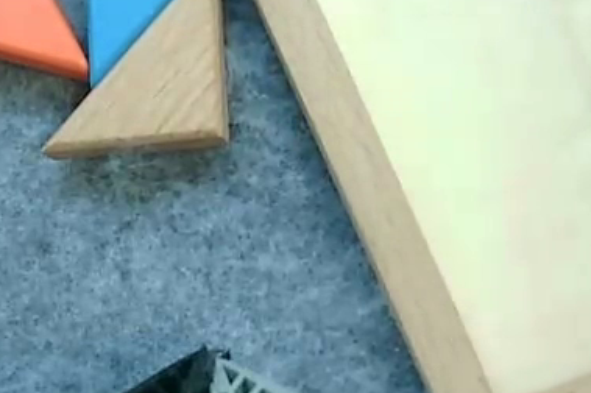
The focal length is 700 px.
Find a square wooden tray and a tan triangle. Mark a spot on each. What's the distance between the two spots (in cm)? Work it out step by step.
Square wooden tray: pixel (538, 161), depth ~ 12.6 cm
Tan triangle: pixel (161, 100), depth ~ 12.7 cm
Difference in the image plane ~ 6.9 cm
Depth difference = 12.7 - 12.6 = 0.1 cm
Total distance = sqrt(difference in the image plane**2 + depth difference**2) = sqrt(6.9**2 + 0.1**2) = 6.9 cm
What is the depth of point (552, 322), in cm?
12.5
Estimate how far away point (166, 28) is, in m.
0.128
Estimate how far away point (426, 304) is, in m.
0.121
